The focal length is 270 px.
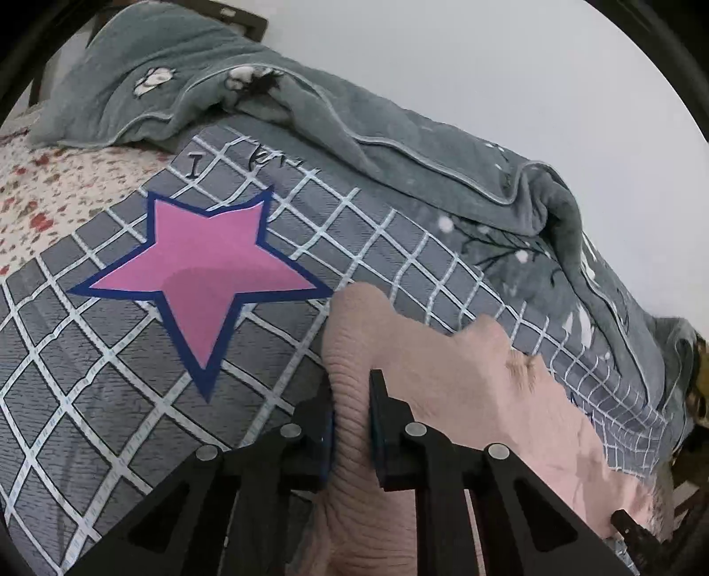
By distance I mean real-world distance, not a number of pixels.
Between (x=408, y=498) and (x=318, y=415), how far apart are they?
0.188ft

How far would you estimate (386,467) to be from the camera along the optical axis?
70 millimetres

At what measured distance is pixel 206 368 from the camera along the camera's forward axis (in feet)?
0.405

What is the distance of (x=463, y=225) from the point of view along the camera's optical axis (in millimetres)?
297

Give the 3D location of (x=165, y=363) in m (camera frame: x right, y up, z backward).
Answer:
(-0.094, -0.028, -0.113)

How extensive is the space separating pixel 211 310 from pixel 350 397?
0.098 metres

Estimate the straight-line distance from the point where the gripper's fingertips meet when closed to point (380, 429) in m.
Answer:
0.048

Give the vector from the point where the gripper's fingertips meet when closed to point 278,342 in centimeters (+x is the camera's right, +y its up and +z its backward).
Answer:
(-4.2, 1.5, -2.6)

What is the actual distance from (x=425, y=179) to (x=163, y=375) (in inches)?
12.01

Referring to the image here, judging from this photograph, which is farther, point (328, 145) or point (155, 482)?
point (328, 145)

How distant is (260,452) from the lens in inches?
2.65

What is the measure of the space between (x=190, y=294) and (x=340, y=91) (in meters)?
0.340

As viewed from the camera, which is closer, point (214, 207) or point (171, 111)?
point (214, 207)

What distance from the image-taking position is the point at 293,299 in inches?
7.17

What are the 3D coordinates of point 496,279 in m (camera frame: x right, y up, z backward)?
(0.178, 0.035, -0.299)

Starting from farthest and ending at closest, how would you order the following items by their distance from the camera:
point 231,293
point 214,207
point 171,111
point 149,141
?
1. point 149,141
2. point 171,111
3. point 214,207
4. point 231,293

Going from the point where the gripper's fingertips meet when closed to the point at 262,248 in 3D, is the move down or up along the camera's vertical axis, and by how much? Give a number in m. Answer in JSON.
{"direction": "up", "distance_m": 0.080}

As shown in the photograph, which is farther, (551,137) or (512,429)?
(551,137)

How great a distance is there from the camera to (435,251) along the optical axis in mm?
270

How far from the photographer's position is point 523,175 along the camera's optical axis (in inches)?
10.82

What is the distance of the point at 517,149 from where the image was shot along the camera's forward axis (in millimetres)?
509

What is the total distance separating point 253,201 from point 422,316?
187 millimetres

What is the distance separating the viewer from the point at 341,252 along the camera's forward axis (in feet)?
0.796

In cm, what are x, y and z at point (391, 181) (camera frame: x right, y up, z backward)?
(4.6, 14.0, -27.6)

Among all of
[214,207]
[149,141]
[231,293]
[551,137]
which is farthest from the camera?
[551,137]

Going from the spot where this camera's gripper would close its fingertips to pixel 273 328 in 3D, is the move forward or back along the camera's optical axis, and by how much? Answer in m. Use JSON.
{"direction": "forward", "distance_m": 0.031}
